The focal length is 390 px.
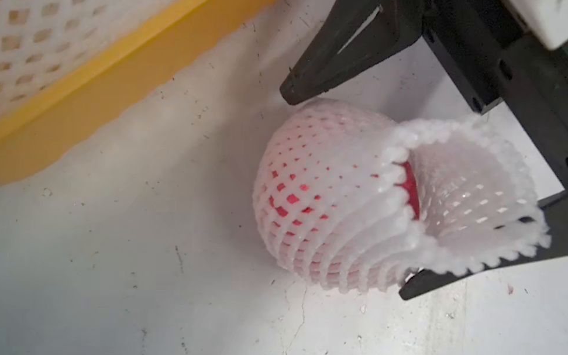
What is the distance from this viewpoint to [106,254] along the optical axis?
8.18 inches

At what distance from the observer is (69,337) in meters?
0.198

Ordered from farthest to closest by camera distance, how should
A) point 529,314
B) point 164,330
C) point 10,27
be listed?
point 529,314 > point 164,330 > point 10,27

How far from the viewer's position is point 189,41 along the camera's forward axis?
0.199m

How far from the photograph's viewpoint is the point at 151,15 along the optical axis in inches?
6.59

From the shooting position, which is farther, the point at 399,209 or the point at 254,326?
the point at 254,326

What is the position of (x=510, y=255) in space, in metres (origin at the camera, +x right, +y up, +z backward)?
(0.076, -0.025, -0.120)

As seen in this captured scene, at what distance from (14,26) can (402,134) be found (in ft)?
0.431

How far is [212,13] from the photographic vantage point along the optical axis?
7.50 inches

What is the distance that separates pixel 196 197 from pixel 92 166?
0.166 feet

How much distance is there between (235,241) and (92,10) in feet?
0.369

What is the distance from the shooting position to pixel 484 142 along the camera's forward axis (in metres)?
0.117

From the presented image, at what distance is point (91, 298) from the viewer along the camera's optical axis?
20.3cm

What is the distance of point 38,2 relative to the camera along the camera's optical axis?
0.147m

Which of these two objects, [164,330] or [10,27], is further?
[164,330]

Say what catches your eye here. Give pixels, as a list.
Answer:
- foam net [336, 224]

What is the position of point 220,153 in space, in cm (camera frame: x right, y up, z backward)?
(-3.2, 1.1, -22.5)

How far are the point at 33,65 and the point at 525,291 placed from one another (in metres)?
0.269
